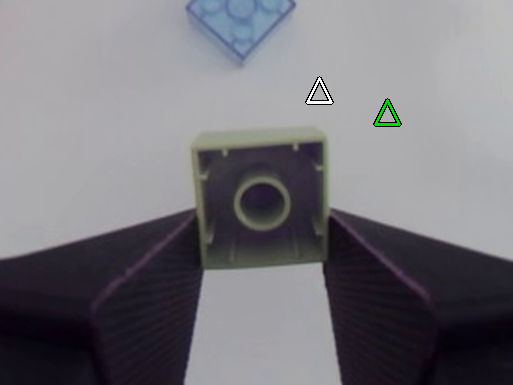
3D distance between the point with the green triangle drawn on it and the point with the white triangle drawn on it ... 3 cm
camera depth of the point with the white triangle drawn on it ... 17 cm
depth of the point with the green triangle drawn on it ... 18 cm
